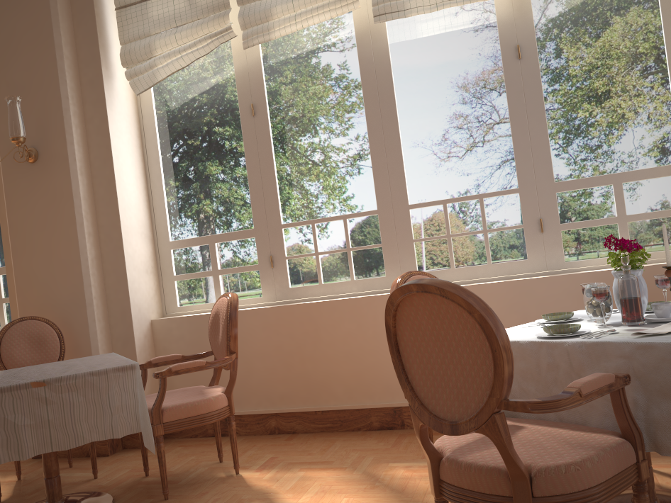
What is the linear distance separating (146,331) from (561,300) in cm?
258

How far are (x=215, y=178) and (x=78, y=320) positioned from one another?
1259mm

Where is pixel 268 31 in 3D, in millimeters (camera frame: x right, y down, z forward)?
(-409, -1342, 3854)

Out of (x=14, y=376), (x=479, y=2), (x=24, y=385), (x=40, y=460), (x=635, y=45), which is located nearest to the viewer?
(x=24, y=385)

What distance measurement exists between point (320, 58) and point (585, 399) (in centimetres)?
296

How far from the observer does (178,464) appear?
351 centimetres

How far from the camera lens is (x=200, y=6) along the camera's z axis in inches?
157

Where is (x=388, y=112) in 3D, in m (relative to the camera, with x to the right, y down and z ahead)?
(0.32, -0.84, 3.84)

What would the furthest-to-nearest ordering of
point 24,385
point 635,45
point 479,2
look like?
point 479,2
point 635,45
point 24,385

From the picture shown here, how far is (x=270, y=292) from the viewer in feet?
13.4

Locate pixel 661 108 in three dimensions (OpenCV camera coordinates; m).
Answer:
(1.74, -0.76, 3.41)

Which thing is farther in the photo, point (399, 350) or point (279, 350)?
point (279, 350)

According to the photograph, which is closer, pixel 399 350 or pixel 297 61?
pixel 399 350

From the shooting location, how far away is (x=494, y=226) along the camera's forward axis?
12.0ft

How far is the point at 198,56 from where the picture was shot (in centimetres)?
399

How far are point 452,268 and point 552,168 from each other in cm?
79

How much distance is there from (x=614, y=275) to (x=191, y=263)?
283 cm

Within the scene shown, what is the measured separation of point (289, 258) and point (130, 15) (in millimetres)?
1906

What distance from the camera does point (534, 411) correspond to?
4.92ft

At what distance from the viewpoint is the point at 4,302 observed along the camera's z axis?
4.73 m

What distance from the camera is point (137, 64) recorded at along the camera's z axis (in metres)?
4.17

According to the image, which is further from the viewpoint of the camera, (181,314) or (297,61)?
(181,314)

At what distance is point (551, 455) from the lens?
1628 mm
